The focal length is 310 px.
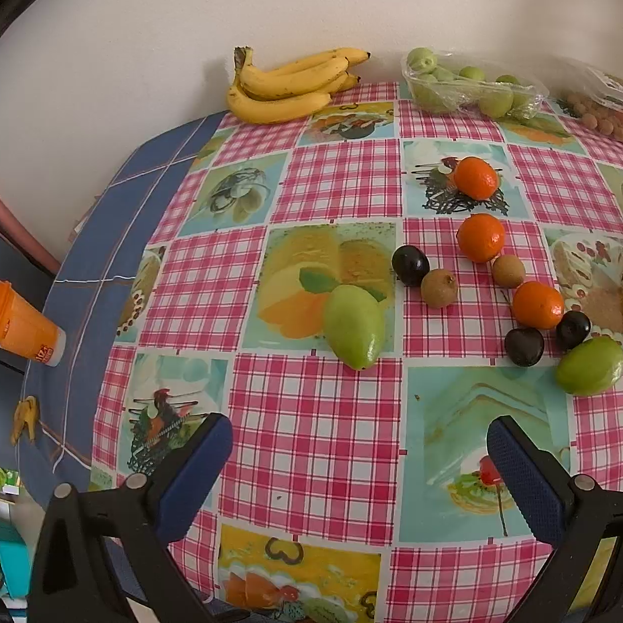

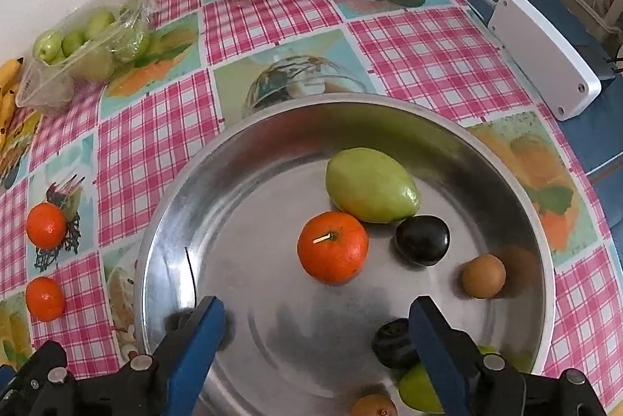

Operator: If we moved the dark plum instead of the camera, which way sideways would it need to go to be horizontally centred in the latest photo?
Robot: left
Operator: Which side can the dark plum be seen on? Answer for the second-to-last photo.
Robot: right
